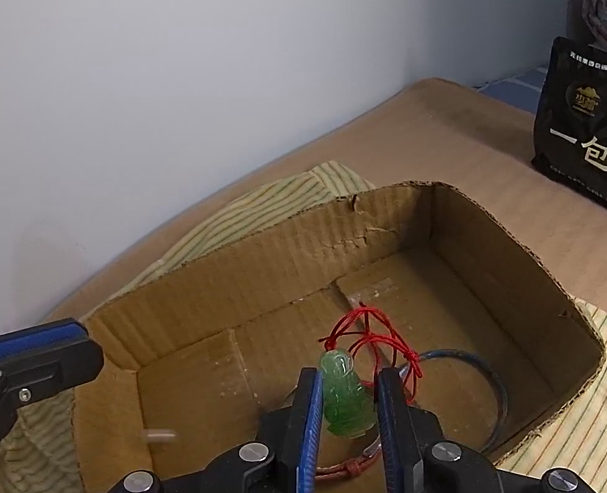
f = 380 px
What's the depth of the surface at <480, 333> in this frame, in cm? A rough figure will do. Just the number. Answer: 21
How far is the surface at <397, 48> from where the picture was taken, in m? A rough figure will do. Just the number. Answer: 0.45
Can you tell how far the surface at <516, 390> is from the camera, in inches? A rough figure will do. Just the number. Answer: 7
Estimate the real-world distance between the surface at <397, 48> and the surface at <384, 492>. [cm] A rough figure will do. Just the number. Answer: 50
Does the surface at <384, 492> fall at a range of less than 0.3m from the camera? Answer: Yep.
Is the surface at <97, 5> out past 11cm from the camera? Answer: Yep.
